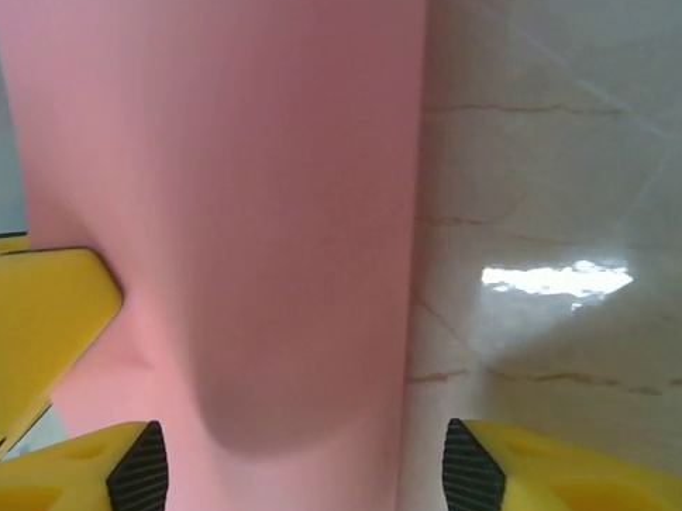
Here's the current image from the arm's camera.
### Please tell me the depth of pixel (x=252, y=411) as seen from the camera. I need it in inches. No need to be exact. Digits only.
5

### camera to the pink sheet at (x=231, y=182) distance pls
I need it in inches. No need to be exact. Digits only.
4

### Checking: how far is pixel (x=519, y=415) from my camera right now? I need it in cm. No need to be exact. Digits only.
9

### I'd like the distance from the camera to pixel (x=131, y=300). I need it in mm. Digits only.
118

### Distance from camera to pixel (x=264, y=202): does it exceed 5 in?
No

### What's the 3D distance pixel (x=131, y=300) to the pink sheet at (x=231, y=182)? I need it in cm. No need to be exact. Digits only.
4

